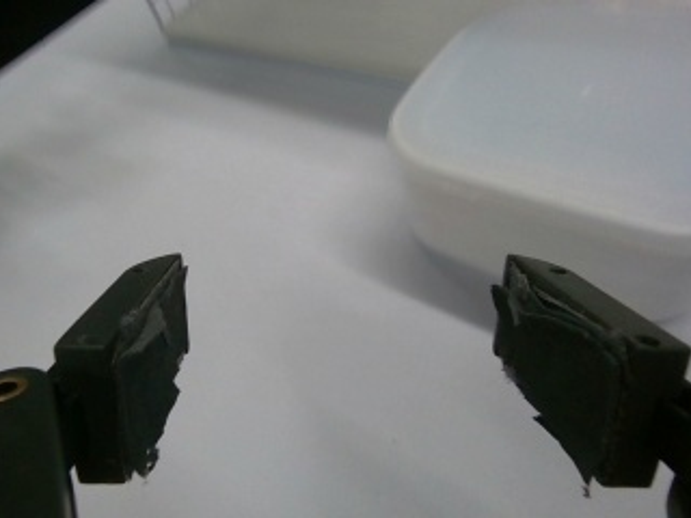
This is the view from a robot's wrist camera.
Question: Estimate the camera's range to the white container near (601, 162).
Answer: About 15.8 centimeters.

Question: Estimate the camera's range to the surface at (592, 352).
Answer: About 7.6 centimeters.

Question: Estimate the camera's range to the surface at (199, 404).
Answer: About 20.4 centimeters.

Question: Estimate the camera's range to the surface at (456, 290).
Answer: About 21.3 centimeters.

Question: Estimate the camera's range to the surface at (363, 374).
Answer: About 19.9 centimeters.

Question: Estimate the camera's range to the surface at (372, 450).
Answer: About 18.1 centimeters.

